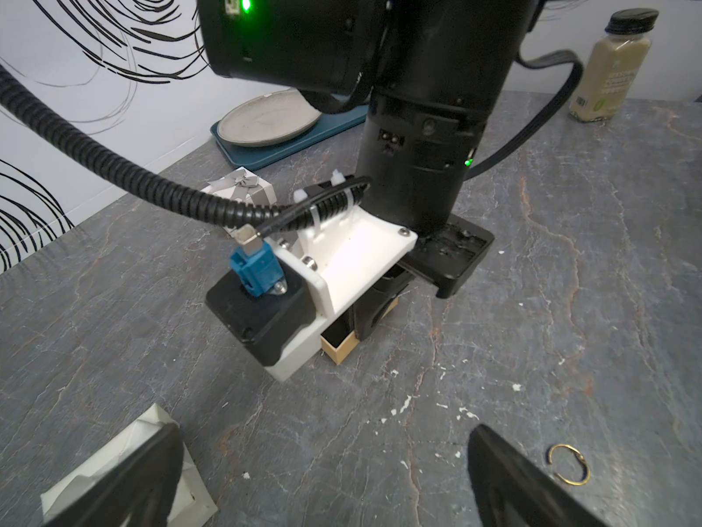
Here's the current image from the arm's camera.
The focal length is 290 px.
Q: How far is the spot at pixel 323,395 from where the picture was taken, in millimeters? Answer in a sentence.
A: The z-distance from the camera to the spot at pixel 323,395 is 227 mm.
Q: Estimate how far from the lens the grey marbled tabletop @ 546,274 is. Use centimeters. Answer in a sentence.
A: From the lens, the grey marbled tabletop @ 546,274 is about 28.1 cm away.
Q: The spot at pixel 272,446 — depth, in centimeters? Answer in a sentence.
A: The range from the camera to the spot at pixel 272,446 is 20.6 cm.
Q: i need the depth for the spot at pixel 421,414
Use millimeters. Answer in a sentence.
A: Along the camera's viewing axis, the spot at pixel 421,414 is 213 mm out.
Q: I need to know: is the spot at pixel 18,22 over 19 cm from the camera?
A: Yep.
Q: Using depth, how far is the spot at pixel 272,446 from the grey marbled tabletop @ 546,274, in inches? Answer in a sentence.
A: In the real scene, the spot at pixel 272,446 and the grey marbled tabletop @ 546,274 are separated by 10.5 in, point to point.
